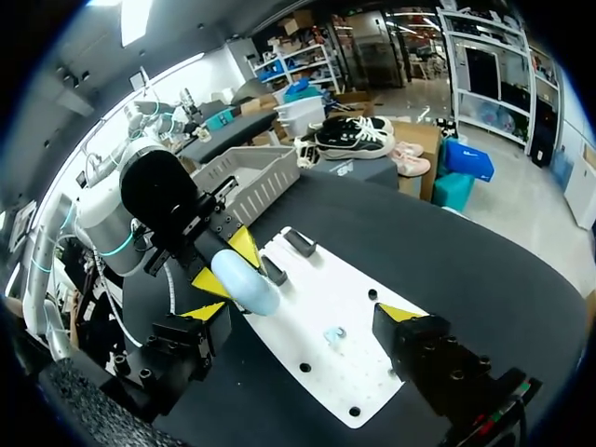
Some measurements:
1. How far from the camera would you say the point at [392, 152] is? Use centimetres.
~69.5 centimetres
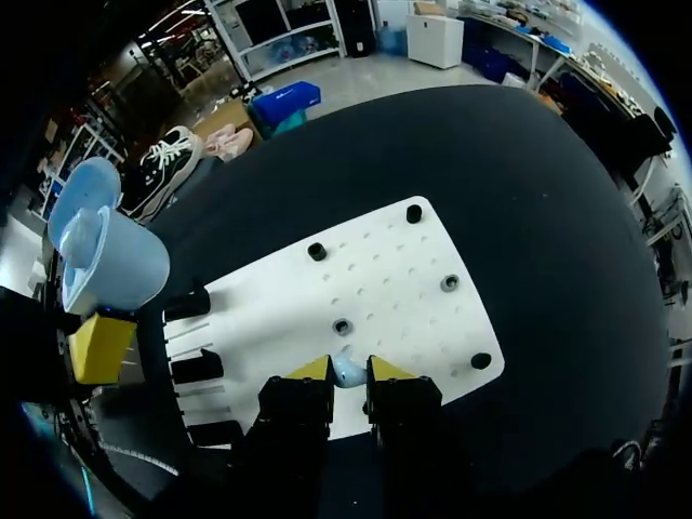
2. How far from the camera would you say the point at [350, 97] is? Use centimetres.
~146.3 centimetres
